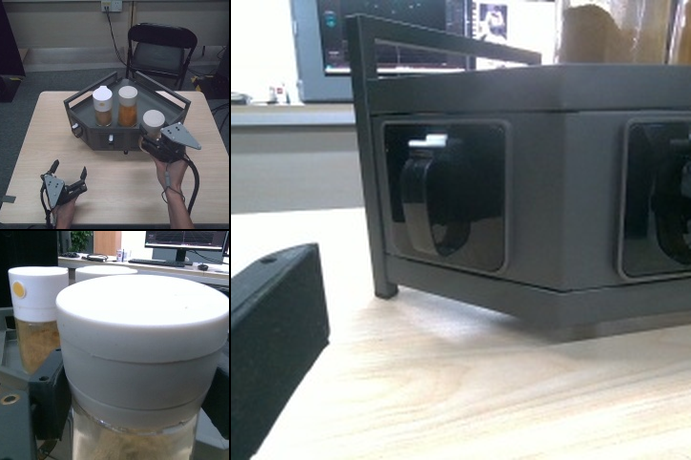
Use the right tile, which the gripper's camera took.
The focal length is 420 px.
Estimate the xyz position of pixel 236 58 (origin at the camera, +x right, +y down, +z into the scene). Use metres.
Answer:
(-1.692, -1.293, 3.212)

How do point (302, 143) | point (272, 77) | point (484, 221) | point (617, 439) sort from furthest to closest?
1. point (272, 77)
2. point (302, 143)
3. point (484, 221)
4. point (617, 439)

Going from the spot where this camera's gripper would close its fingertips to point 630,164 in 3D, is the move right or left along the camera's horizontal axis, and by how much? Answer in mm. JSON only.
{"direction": "right", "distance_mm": 54}

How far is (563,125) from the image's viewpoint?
6.24 inches

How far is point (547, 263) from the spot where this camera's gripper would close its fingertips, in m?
0.068

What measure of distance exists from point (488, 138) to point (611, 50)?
70 millimetres

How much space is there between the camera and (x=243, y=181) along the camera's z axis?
1.502m

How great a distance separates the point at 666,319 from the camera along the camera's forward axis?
0.219 metres

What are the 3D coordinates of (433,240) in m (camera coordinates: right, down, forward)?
(-0.012, 0.005, 0.185)

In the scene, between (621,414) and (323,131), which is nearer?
(621,414)

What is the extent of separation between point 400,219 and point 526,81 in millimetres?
95

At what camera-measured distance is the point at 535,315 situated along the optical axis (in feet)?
0.607

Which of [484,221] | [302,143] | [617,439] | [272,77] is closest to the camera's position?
[617,439]

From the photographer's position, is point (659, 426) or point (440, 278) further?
point (440, 278)

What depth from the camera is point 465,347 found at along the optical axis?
19.8cm

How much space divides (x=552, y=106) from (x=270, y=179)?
154.5 centimetres

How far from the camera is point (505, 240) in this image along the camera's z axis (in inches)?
7.28

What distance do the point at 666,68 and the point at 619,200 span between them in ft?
0.182

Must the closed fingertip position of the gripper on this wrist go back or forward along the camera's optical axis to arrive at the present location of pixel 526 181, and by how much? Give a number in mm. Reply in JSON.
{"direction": "forward", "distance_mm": 61}

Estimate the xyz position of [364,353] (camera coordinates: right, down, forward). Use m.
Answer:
(-0.045, 0.057, 0.195)

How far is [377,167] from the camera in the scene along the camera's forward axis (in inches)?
8.63

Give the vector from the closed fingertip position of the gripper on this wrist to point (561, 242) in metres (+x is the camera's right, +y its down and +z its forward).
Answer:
(0.026, -0.003, 0.057)

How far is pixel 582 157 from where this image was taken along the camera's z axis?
163 mm

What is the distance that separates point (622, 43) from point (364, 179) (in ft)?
0.478

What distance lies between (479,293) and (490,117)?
8.3 cm

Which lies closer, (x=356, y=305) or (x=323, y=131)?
(x=356, y=305)

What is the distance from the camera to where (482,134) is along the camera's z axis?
179 millimetres
